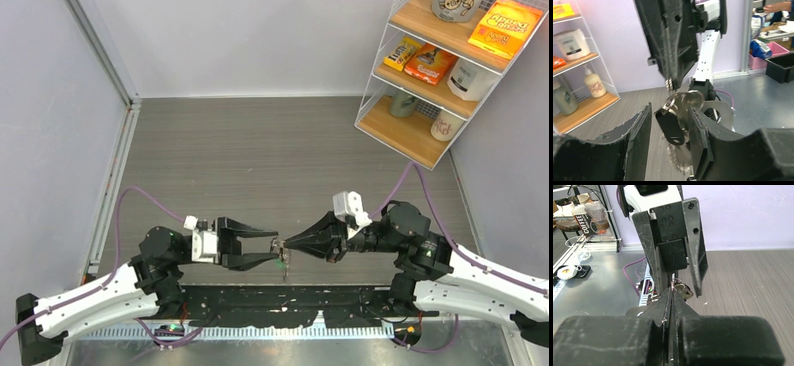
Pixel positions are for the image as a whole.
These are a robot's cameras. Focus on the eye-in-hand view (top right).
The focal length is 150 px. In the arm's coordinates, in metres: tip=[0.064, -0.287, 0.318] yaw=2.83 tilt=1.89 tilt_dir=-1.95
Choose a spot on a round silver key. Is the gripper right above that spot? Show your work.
Round silver key: at (692, 99)
Spot straight below the gripper: (670, 109)
Gap right in the image ≈ 0.023 m
Gap up in the image ≈ 0.006 m
Image right, in the arm's axes = (cos(yaw), sin(yaw)) = (cos(2.83), sin(2.83)) = (-0.952, 0.307)
Image up, in the arm's axes = (-sin(yaw), cos(yaw)) = (-0.307, -0.952)
Move = gap right · image right + gap up · image up = 0.023 · (-0.952, 0.307) + 0.006 · (-0.307, -0.952) = (-0.024, 0.001) m
New position = tip + move = (0.064, -0.287) + (-0.024, 0.001) = (0.040, -0.286) m
Length of the move = √((-0.024)² + 0.001²) = 0.024 m
Lined up (within 0.02 m)? 0.024 ≥ 0.02, so no
